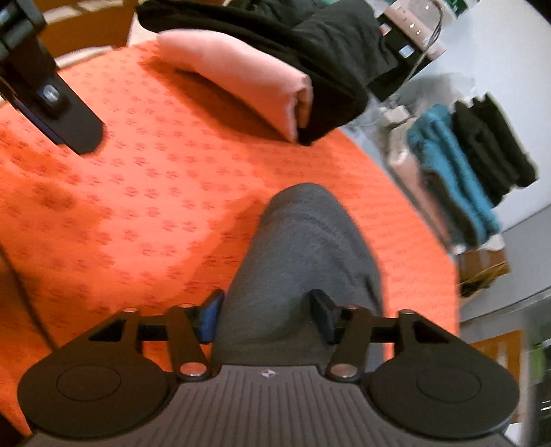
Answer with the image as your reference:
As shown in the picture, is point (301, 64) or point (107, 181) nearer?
point (107, 181)

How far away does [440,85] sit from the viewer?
0.642 metres

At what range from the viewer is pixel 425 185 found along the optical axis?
448 mm

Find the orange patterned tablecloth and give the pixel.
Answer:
[138, 193]

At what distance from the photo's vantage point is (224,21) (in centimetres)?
19.5

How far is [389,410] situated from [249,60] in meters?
0.240

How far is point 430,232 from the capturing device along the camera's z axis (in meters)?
0.496

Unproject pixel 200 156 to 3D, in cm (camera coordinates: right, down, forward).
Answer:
(-7.0, -7.8, 24.0)

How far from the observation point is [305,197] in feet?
0.527

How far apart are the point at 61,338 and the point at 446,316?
1.868 ft

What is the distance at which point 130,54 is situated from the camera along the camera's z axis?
0.793 feet

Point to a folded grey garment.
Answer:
(303, 248)

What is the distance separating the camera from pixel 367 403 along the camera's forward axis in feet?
0.139

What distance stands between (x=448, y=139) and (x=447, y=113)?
129 millimetres

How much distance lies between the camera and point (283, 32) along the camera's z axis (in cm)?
20.2

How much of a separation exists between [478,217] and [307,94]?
46.5cm

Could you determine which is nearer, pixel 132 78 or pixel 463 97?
pixel 132 78

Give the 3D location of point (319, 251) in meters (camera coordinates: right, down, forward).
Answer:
(0.027, 0.009, 0.141)

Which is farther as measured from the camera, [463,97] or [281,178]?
[463,97]
